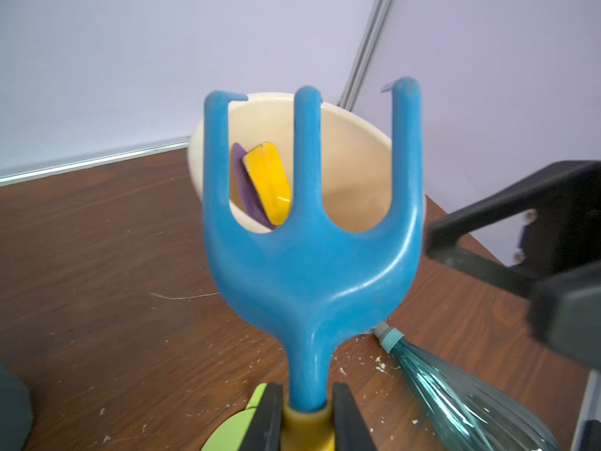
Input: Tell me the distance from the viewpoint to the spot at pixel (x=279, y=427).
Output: approximately 2.4 in
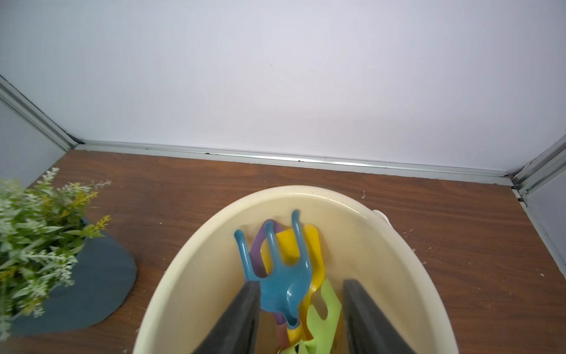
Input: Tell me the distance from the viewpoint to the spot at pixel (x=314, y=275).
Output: approximately 7.9 in
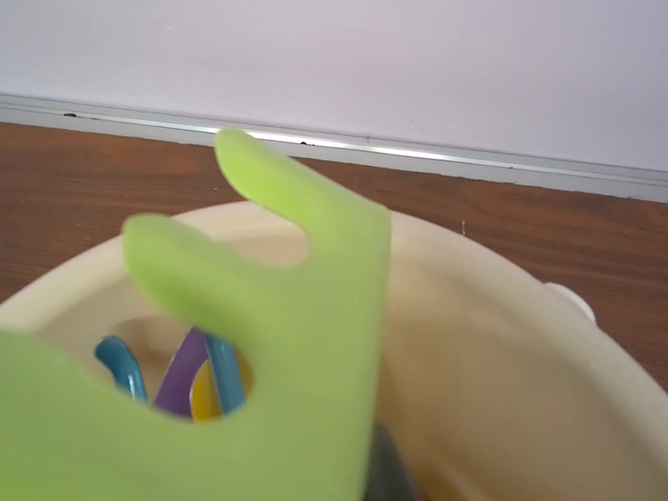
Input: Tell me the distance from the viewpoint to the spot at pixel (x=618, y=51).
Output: approximately 12.8 in
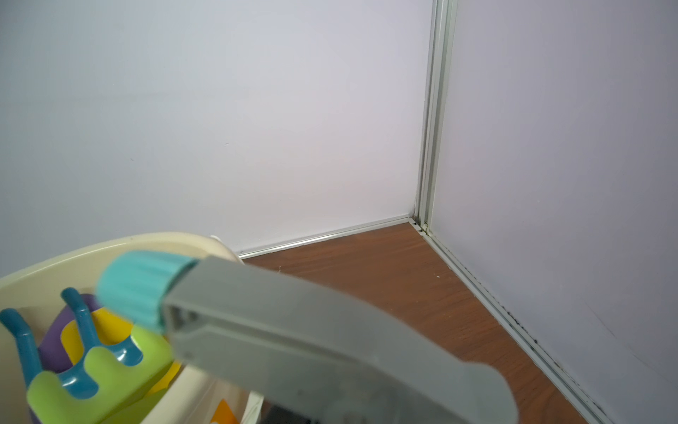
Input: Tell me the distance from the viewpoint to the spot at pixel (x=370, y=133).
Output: approximately 19.8 in
